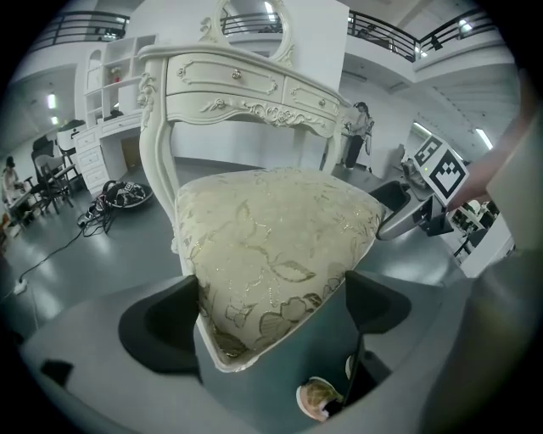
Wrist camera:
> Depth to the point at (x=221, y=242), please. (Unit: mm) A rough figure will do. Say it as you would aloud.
one hundred millimetres
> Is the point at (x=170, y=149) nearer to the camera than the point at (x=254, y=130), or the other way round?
the point at (x=170, y=149)
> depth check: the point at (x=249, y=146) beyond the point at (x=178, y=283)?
yes
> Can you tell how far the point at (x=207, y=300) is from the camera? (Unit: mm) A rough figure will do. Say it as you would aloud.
seventy-seven millimetres
